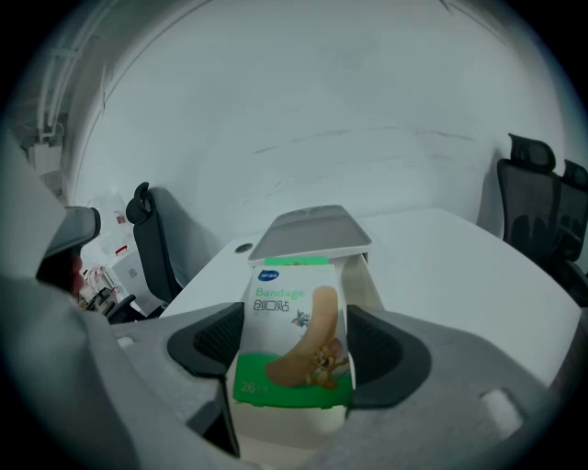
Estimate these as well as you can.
[request] depth check: the spot at (x=249, y=184) beyond the spot at (x=175, y=269)?
[reply] nope
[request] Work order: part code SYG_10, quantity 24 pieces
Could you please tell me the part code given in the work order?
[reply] The part code in the work order is SYG_10.
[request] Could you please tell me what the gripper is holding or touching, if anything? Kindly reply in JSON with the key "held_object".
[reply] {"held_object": "bandage box"}
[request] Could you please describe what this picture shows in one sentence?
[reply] A gripper with black fingers holds a white and green box of bandages in front of a container with a grey lid on a white table, with black office chairs on either side.
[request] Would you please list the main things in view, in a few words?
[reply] Gripper, small packet, container with grey lid, white table, black chairs, wall
[request] What's the depth to the lid near (x=311, y=231) in centimetres? Reply in plain English.
[reply] Around 26.9 cm.
[request] Tell me the distance from the camera to the spot near (x=356, y=276). (in centimetres) Reply in plain English.
[reply] About 20.1 cm.
